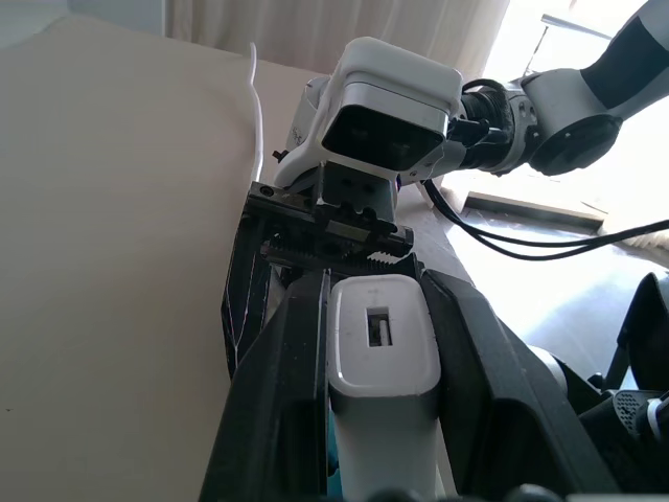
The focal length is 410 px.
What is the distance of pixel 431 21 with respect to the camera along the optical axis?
1.22 metres

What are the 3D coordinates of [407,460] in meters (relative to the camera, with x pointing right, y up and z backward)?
(0.014, -0.042, -0.082)

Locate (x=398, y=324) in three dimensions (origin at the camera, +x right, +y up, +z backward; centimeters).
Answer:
(1.3, -1.5, -8.4)

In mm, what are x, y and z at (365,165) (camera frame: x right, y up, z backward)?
(13, 39, -182)

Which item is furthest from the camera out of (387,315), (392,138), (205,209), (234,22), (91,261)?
(234,22)

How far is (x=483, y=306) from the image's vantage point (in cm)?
7.7

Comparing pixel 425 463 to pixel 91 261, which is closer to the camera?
pixel 425 463

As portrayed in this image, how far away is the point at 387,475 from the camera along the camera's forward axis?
0.09 metres

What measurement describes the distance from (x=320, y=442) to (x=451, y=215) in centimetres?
31.6

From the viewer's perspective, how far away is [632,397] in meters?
0.34

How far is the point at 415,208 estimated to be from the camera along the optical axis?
35.5 centimetres

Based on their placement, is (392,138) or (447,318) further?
(392,138)

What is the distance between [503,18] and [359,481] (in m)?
1.52

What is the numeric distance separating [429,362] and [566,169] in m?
0.31

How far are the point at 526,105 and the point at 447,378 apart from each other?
273mm

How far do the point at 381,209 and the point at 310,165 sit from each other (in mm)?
38

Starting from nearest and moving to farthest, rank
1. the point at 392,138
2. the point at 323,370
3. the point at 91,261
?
the point at 323,370 → the point at 392,138 → the point at 91,261

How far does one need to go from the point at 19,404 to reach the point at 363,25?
4.235 feet

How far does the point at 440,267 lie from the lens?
0.29 meters

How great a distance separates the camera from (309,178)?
191 millimetres

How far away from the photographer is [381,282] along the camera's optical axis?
96mm

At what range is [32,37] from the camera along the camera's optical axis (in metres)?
0.46

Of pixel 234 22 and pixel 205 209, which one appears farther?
pixel 234 22
